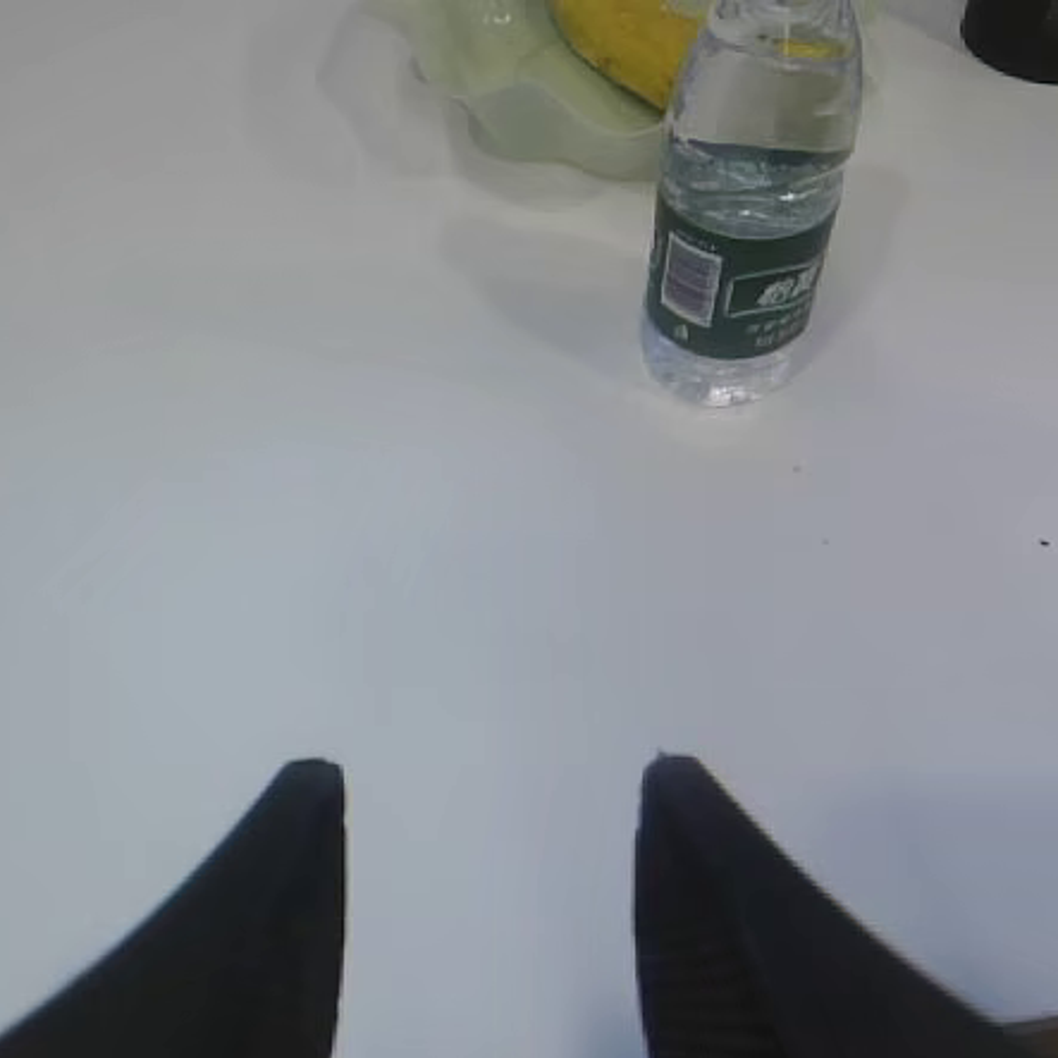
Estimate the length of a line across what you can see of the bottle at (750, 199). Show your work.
True span: about 5.5 cm
Edge pixels: (661, 189), (834, 210)
Apparent span = sqrt((834 - 661)^2 + (210 - 189)^2) = 174 px
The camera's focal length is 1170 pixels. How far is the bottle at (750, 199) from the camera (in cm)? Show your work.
Depth = focal length * true span / apparent span = 1170 * 5.5 / 174 = 37.0 cm
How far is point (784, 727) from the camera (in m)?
0.36
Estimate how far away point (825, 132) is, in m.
0.35
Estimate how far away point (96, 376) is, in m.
0.46
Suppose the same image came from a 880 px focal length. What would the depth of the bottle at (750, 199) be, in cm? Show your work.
Depth = focal length * true span / apparent span = 880 * 5.5 / 174 = 27.8 cm
